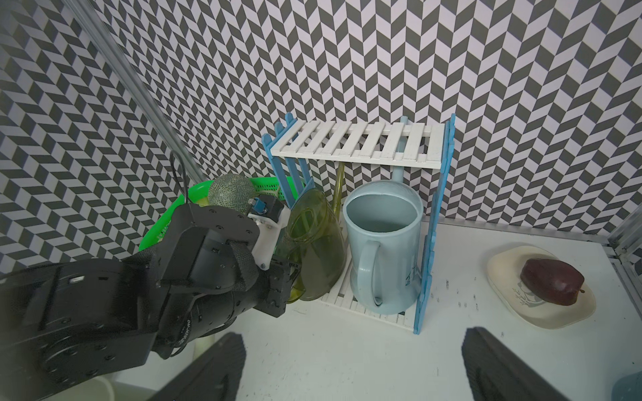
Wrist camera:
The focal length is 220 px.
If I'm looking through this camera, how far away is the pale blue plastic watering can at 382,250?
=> about 30.2 cm
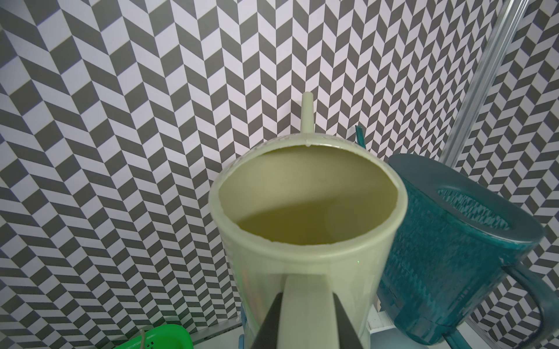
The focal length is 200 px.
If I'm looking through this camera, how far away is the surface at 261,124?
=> about 33.0 cm
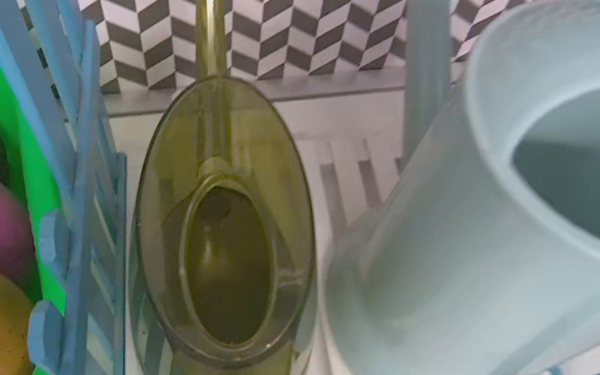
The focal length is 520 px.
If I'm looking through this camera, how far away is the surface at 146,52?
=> about 38.9 cm
